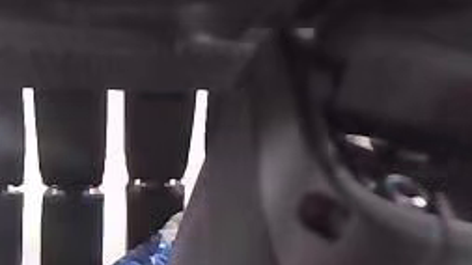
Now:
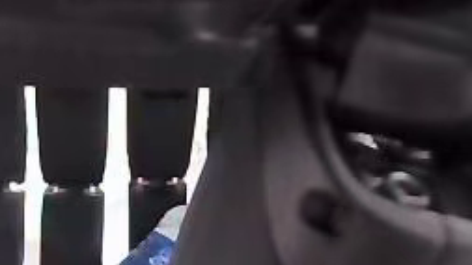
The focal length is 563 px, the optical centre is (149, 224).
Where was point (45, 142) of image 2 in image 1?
on the gripper
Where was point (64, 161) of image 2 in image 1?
on the gripper
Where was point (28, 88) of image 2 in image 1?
on the gripper
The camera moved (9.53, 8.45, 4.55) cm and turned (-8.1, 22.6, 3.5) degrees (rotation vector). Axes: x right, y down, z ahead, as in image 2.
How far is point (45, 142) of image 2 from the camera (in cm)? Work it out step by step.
Same point in image 1: it moves with the camera, so can't triangulate
Depth by eye ≈ 6.3 cm
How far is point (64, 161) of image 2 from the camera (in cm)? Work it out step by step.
Same point in image 1: it moves with the camera, so can't triangulate
Depth by eye ≈ 6.6 cm
